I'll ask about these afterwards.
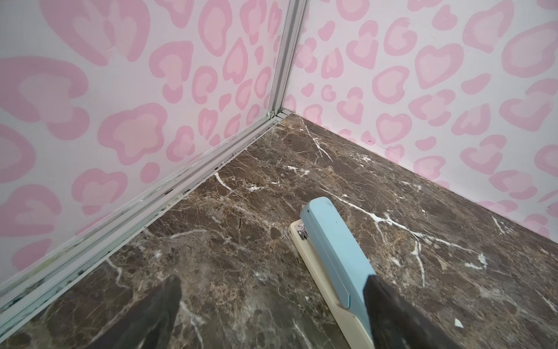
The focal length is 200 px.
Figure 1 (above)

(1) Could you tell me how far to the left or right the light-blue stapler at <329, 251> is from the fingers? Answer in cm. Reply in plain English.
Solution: I'd say 6.1cm to the right.
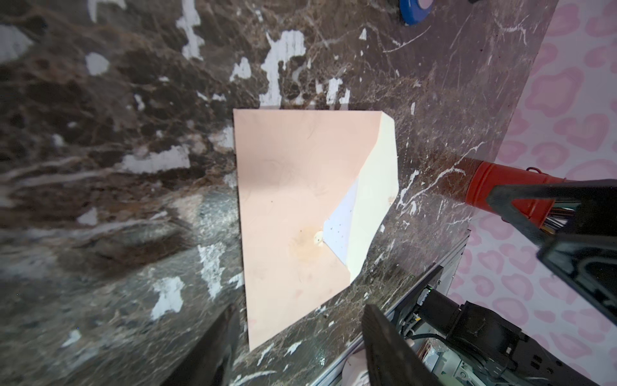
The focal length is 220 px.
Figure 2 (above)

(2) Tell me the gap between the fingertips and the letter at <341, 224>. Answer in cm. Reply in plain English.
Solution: Looks like 10.1cm.
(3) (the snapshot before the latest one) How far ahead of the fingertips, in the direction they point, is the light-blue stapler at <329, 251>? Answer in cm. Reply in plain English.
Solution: The light-blue stapler at <329, 251> is 8.4cm ahead.
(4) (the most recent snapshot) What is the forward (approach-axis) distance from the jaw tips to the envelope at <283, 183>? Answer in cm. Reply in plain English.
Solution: The envelope at <283, 183>: 6.1cm.
